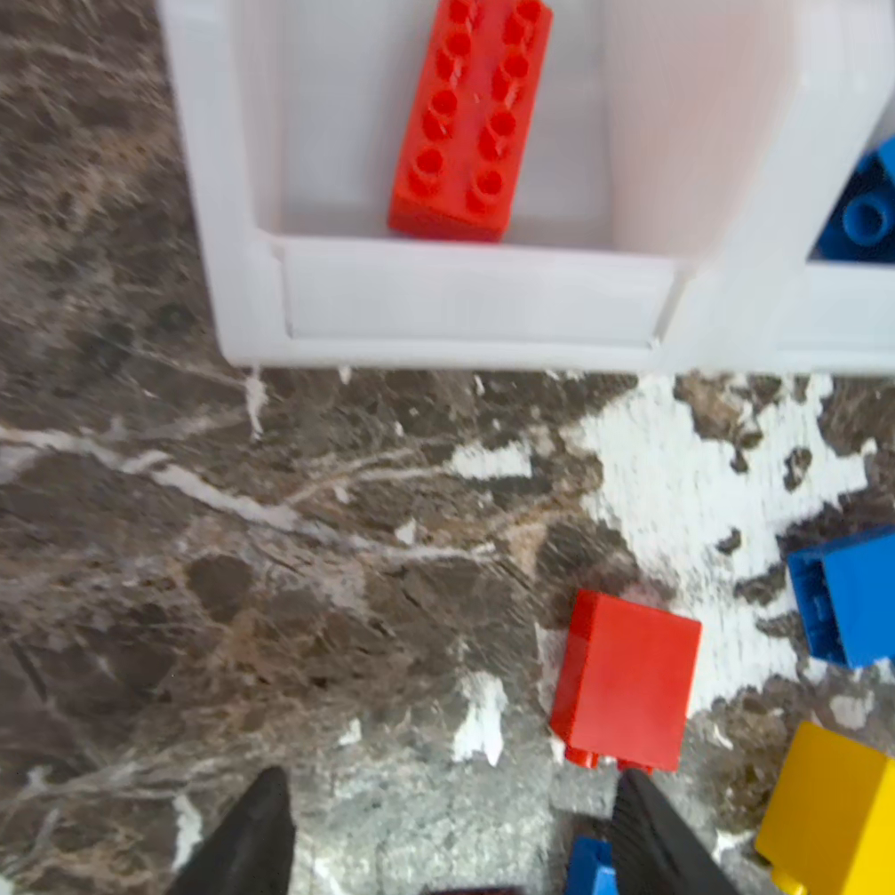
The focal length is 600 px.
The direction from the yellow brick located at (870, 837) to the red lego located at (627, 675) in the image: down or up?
up
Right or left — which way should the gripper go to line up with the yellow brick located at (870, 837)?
right
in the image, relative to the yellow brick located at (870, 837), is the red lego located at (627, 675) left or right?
left
